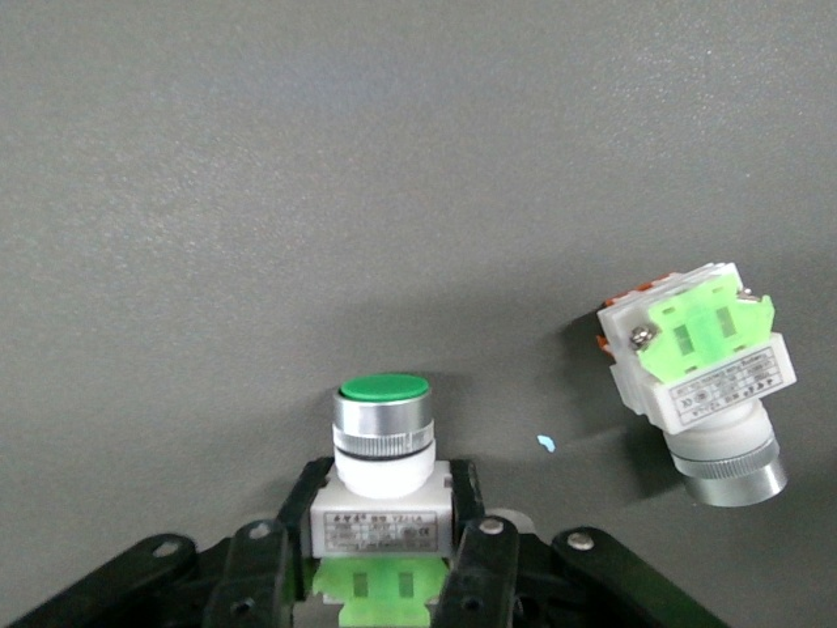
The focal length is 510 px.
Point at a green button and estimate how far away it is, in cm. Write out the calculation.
Location: (387, 386)
Opposite edges: (341, 388), (428, 388)
Span in the image = 428 - 341 = 87 px
True span ≈ 2.4 cm
Distance = focal length * true span / span in the image = 510 * 2.4 / 87 = 14.1 cm
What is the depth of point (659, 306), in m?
0.130
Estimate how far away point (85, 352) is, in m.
0.153
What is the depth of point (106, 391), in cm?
15.4
